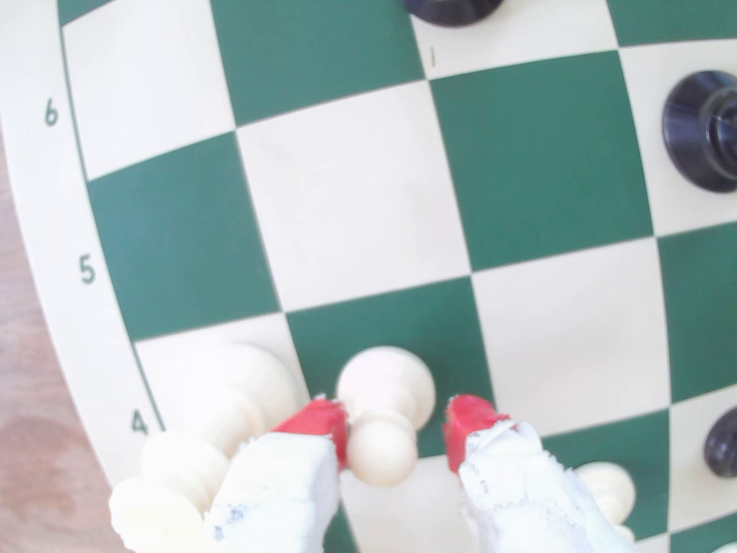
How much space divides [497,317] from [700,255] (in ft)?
0.14

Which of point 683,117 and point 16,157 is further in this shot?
point 16,157

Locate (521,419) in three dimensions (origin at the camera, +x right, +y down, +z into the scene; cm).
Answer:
(3.1, 2.9, 12.3)

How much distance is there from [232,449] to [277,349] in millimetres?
27

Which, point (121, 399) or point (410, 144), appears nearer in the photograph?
point (410, 144)

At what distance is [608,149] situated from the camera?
0.11m

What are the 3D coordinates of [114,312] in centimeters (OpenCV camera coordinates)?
(-5.6, 0.8, 12.9)

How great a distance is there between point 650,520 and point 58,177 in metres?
0.16

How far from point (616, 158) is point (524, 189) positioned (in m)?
0.02

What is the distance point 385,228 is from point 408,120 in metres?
0.02

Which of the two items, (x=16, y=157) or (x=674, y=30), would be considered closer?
(x=674, y=30)

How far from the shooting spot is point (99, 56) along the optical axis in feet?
0.38

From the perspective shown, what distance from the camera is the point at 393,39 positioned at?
0.358ft

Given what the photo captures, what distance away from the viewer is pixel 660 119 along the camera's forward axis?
106 millimetres

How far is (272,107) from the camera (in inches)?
4.51

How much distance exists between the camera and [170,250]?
0.12 meters

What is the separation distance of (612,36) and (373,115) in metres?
0.05

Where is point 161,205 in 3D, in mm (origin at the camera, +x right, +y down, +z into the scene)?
(-42, -15, 122)

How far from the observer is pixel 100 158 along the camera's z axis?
0.12 metres

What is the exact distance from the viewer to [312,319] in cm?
12.4

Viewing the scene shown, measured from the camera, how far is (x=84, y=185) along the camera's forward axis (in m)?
0.12
